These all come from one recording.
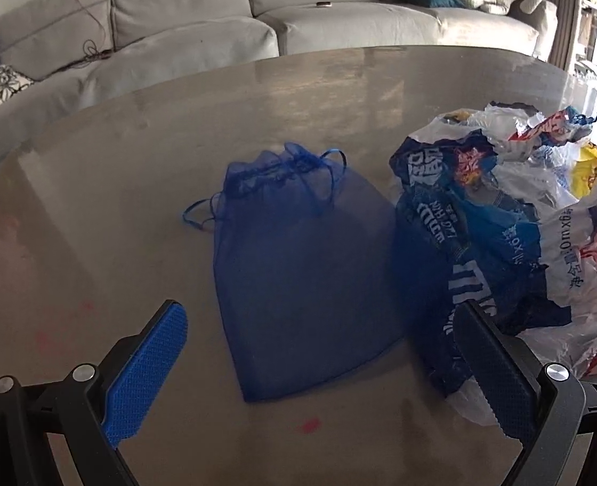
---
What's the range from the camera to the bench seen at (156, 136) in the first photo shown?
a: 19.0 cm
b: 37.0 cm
b
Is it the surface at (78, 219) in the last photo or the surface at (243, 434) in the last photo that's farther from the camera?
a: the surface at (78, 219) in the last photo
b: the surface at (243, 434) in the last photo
a
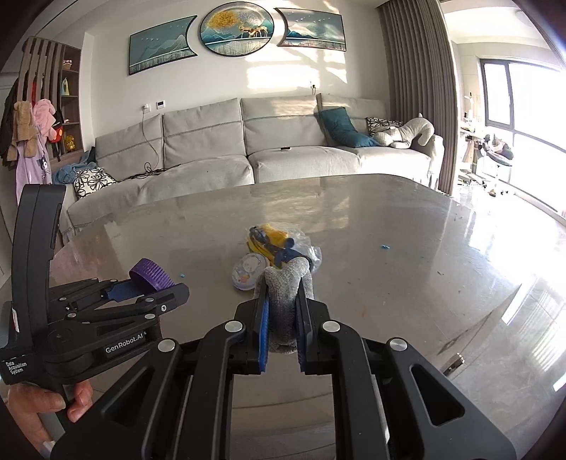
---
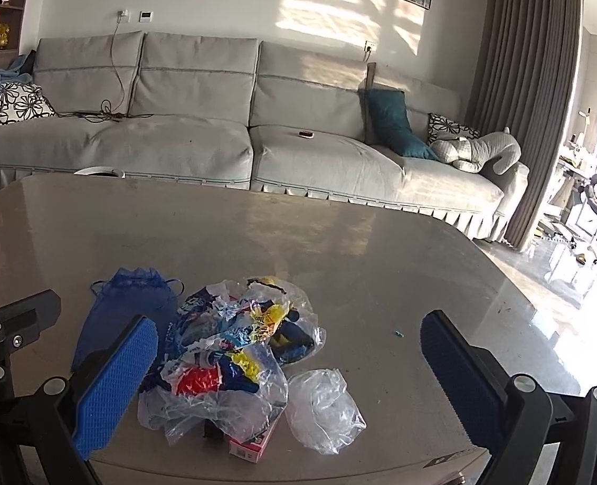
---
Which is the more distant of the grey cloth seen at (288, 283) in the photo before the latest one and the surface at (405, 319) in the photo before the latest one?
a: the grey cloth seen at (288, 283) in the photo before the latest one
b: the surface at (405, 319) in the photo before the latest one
b
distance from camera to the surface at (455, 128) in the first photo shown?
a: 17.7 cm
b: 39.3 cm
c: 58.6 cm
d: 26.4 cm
a
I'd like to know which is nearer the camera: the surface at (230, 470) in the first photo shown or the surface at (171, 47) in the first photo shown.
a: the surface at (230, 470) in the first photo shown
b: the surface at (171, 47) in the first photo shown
a
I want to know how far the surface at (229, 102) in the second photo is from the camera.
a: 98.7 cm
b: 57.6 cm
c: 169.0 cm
c
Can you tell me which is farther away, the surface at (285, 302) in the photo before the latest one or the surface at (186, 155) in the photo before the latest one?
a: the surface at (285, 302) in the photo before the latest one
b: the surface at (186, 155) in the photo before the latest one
b
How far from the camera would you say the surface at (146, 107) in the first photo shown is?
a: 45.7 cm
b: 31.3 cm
a
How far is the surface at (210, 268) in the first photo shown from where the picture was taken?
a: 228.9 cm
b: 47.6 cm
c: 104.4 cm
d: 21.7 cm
d
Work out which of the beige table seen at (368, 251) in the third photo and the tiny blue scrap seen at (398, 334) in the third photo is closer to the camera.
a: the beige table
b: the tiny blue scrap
b
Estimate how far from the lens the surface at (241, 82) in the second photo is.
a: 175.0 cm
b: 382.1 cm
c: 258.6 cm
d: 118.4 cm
a
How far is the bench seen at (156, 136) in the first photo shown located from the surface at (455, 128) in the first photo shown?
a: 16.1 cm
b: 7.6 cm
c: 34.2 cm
c
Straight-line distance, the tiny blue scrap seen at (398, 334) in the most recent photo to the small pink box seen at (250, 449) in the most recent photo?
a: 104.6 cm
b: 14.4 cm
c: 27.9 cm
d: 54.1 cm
c
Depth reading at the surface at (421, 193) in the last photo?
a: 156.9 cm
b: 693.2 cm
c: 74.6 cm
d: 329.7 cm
a
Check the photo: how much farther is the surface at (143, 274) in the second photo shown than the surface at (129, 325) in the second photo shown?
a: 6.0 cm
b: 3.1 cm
a
